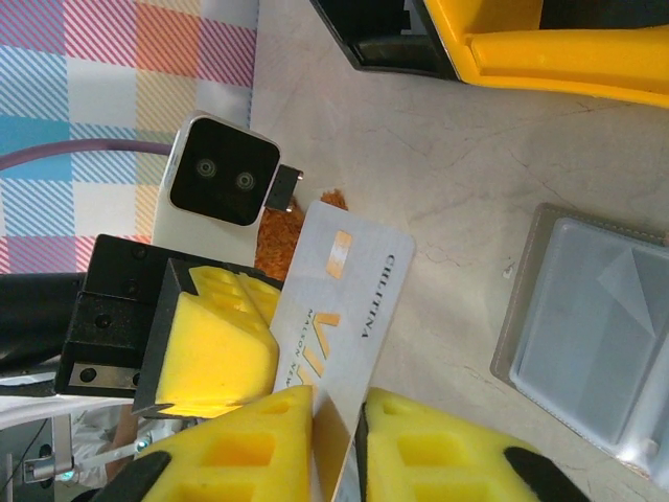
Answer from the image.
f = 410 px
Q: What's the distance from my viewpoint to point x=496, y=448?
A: 6.3 cm
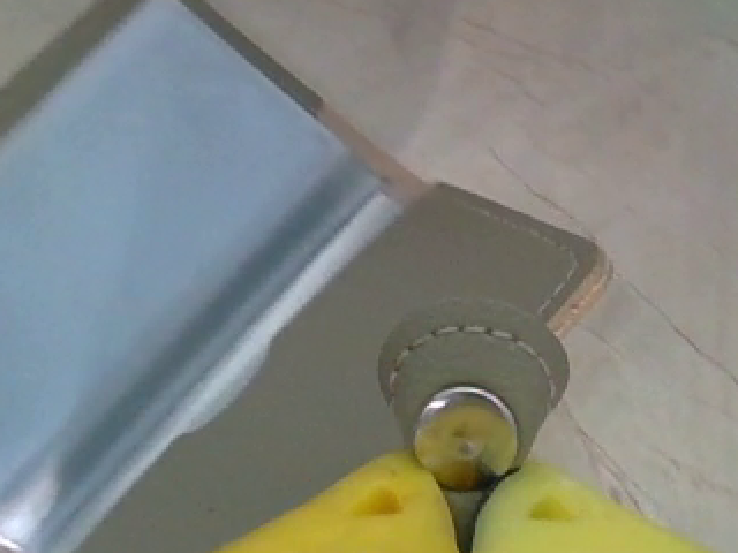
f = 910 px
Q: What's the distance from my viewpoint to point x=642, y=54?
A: 18.0 cm
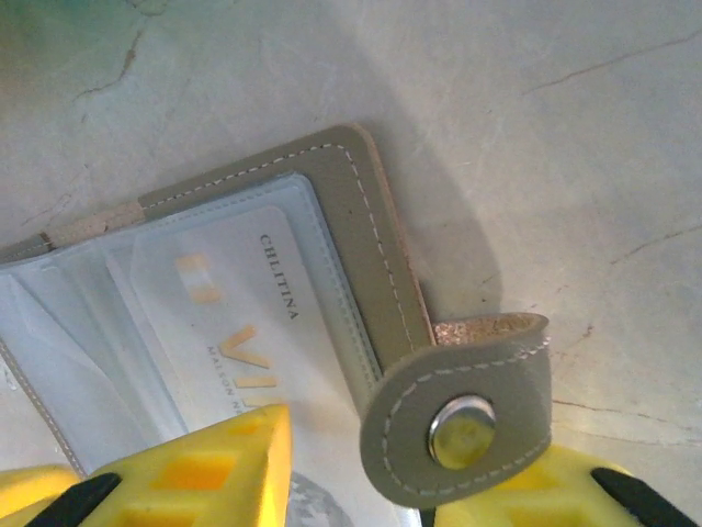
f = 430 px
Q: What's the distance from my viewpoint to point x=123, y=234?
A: 11.0 cm
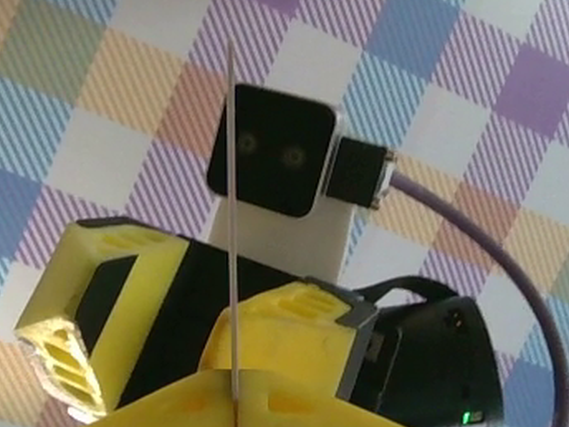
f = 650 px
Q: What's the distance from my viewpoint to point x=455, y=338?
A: 27.9 cm
